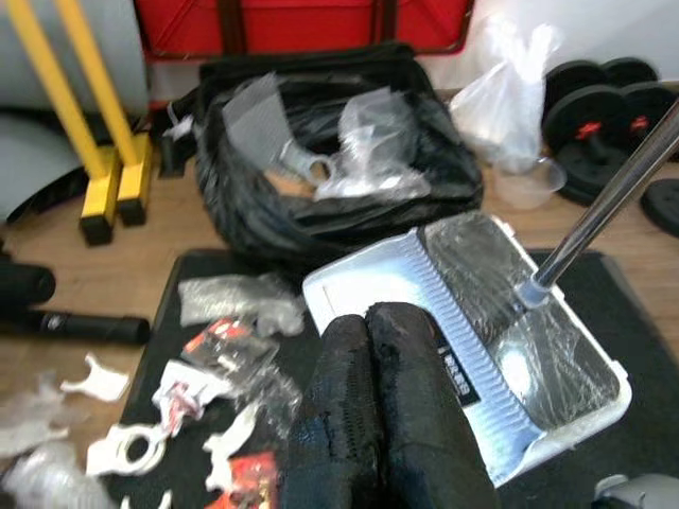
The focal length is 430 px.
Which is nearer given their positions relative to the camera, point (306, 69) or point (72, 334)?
point (72, 334)

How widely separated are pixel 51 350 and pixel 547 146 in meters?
1.235

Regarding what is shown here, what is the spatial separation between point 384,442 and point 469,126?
3.920ft

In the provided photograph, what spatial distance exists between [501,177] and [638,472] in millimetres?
704

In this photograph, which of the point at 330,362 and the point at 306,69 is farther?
the point at 306,69

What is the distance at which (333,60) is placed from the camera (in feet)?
2.941

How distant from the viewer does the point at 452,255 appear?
0.457 metres

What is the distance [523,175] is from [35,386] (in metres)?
1.136

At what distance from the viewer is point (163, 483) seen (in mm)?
599

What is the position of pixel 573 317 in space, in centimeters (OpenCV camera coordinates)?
(23.0, 6.5, 42.8)

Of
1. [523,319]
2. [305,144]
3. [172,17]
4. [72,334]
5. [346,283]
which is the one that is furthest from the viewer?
[172,17]

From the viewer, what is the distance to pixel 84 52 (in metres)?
0.853

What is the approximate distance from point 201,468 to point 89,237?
0.568 metres

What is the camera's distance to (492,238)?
474 mm

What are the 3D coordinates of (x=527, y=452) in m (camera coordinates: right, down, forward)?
(0.161, 0.173, 0.372)

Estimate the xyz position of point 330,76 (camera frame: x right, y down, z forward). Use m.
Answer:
(-0.023, -0.356, 0.873)

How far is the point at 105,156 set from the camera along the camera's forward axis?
3.389 ft

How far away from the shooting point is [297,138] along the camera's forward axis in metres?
0.881

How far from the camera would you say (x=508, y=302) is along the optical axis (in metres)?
0.430

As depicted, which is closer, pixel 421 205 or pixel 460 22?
pixel 421 205

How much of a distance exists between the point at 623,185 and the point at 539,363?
0.173m

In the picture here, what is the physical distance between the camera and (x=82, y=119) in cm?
92.1

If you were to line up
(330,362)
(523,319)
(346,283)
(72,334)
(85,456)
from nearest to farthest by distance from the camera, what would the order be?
(330,362) < (523,319) < (346,283) < (85,456) < (72,334)
